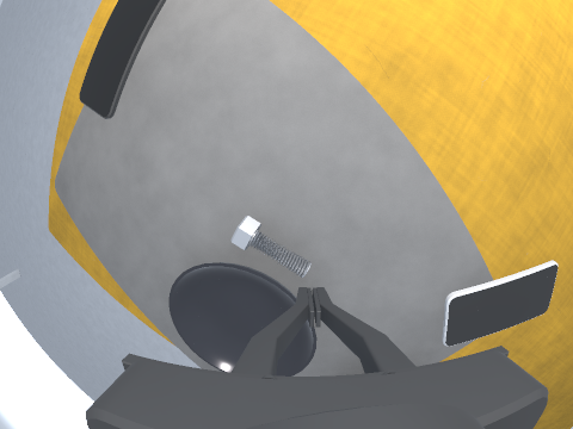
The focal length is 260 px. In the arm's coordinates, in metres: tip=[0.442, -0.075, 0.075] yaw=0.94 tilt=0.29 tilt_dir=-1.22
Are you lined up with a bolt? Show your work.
Bolt: at (256, 238)
Where the gripper would land: (319, 255)
Gap right in the image ≈ -0.050 m
Gap up in the image ≈ 0.018 m
Image right, in the arm's axes = (cos(yaw), sin(yaw)) = (cos(0.94), sin(0.94)) = (0.590, 0.808)
Image up, in the arm's axes = (-sin(yaw), cos(yaw)) = (-0.808, 0.590)
Move = gap right × image right + gap up × image up = -0.050 × (0.590, 0.808) + 0.018 × (-0.808, 0.590) = (-0.044, -0.030) m
New position = tip + move = (0.442, -0.075) + (-0.044, -0.030) = (0.398, -0.105) m
Distance to move = √((-0.044)² + (-0.030)²) = 0.053 m
Lined up (within 0.02 m)? 0.053 ≥ 0.02, so no
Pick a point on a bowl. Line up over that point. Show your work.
Bowl: at (234, 315)
Where the gripper would land: (319, 255)
Gap right in the image ≈ -0.083 m
Gap up in the image ≈ -0.077 m
Image right, in the arm's axes = (cos(yaw), sin(yaw)) = (cos(0.94), sin(0.94)) = (0.590, 0.808)
Image up, in the arm's axes = (-sin(yaw), cos(yaw)) = (-0.808, 0.590)
Move = gap right × image right + gap up × image up = -0.083 × (0.590, 0.808) + (-0.077) × (-0.808, 0.590) = (0.013, -0.112) m
New position = tip + move = (0.442, -0.075) + (0.013, -0.112) = (0.455, -0.187) m
Distance to move = √(0.013² + (-0.112)²) = 0.113 m
Lined up to begin with (within 0.02 m)? 0.113 ≥ 0.02, so no
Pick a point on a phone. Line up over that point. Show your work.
Phone: at (498, 304)
Where the gripper would land: (319, 255)
Gap right in the image ≈ 0.186 m
Gap up in the image ≈ -0.043 m
Image right, in the arm's axes = (cos(yaw), sin(yaw)) = (cos(0.94), sin(0.94)) = (0.590, 0.808)
Image up, in the arm's axes = (-sin(yaw), cos(yaw)) = (-0.808, 0.590)
Move = gap right × image right + gap up × image up = 0.186 × (0.590, 0.808) + (-0.043) × (-0.808, 0.590) = (0.144, 0.125) m
New position = tip + move = (0.442, -0.075) + (0.144, 0.125) = (0.586, 0.050) m
Distance to move = √(0.144² + 0.125²) = 0.191 m
Lined up to begin with (within 0.02 m)? 0.191 ≥ 0.02, so no
